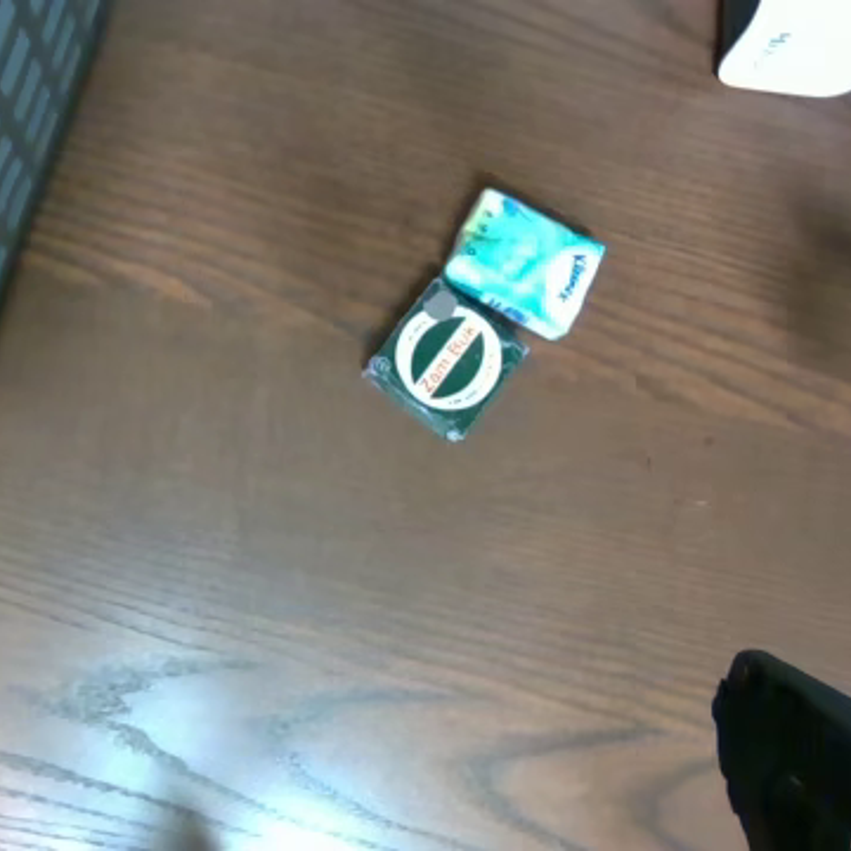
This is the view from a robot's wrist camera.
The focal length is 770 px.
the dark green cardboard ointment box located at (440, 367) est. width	2.5 inches.
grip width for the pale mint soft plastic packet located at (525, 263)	2.8 inches.
